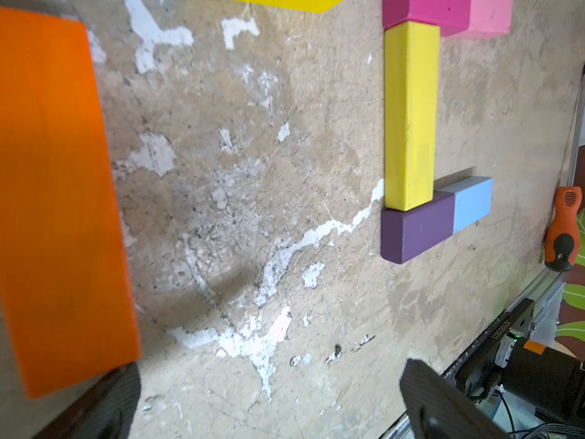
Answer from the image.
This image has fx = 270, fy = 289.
**Give me the in-plane correction for aiming the gripper at the orange block at column 30, row 194. Use centimetres. A rough figure will do. Return JSON. Positive means right and down.**
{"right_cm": -6, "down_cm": -6}

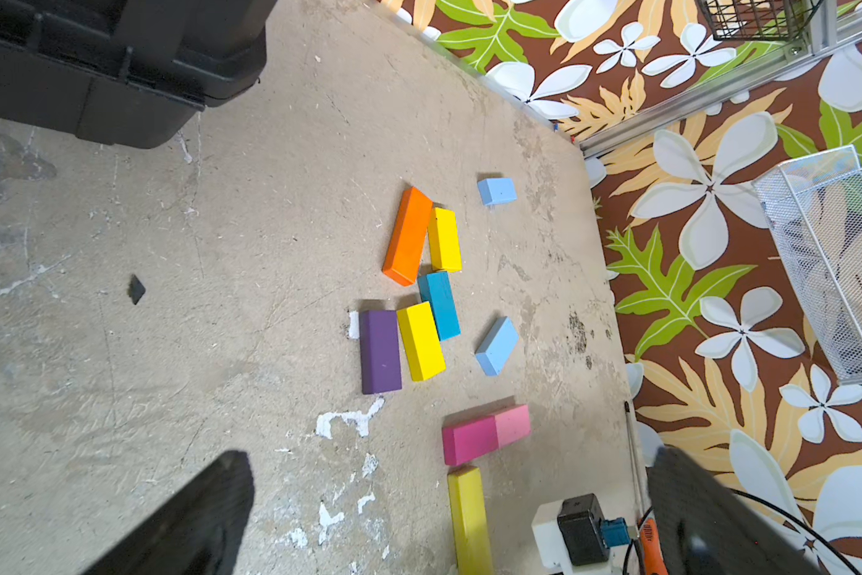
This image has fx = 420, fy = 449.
**Give me the in-plane correction for aiming the gripper at the long yellow block at column 469, row 530. Use centimetres. A rough figure will do. Return JSON. Use signs: + is right and down.**
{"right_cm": 1, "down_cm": 28}

